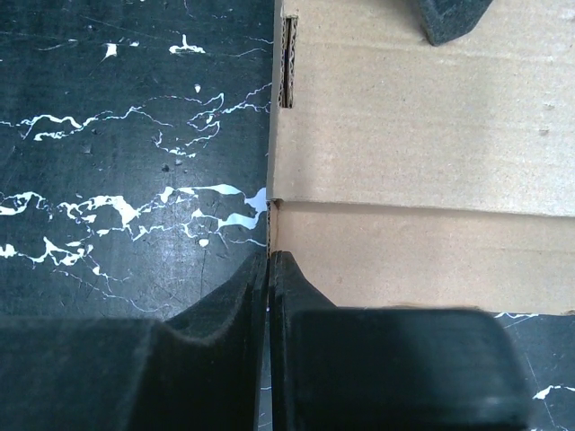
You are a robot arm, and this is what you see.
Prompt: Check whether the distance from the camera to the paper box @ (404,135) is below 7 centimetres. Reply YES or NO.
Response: NO.

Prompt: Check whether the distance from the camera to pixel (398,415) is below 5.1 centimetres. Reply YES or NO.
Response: YES.

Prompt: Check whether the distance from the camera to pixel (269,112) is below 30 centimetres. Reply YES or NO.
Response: YES.

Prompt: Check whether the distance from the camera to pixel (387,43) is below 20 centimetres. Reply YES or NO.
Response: YES.

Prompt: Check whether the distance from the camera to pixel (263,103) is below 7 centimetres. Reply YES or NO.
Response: NO.

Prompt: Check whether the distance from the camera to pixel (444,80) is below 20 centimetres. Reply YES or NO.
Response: YES.

